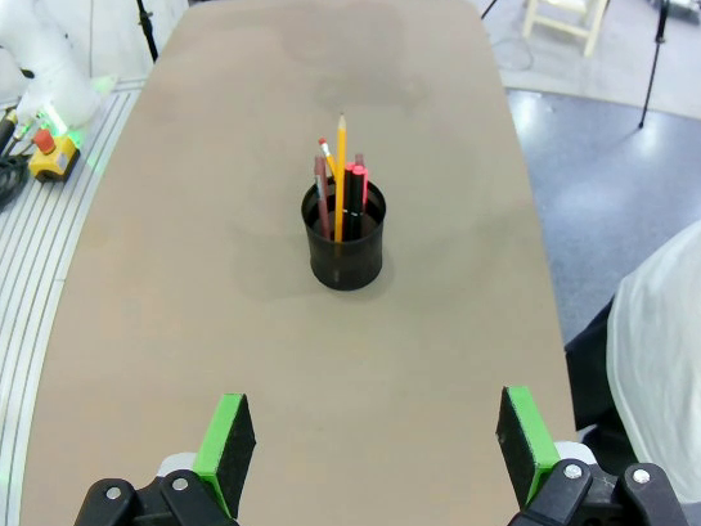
In this photo, of the point at (x=336, y=57) and the point at (x=655, y=107), the more distant one is the point at (x=655, y=107).
From the lens, the point at (x=596, y=94) is about 2.141 metres away.
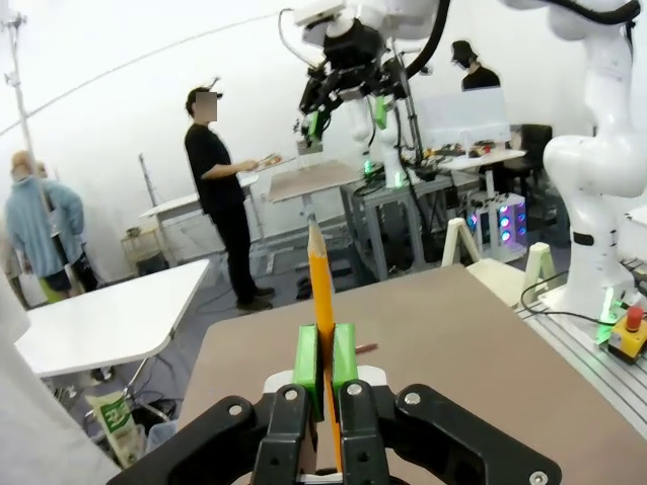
In this photo, of the point at (x=79, y=129) and the point at (x=529, y=128), the more distant one is the point at (x=79, y=129).
From the lens, the point at (x=366, y=323) is about 0.683 metres away.
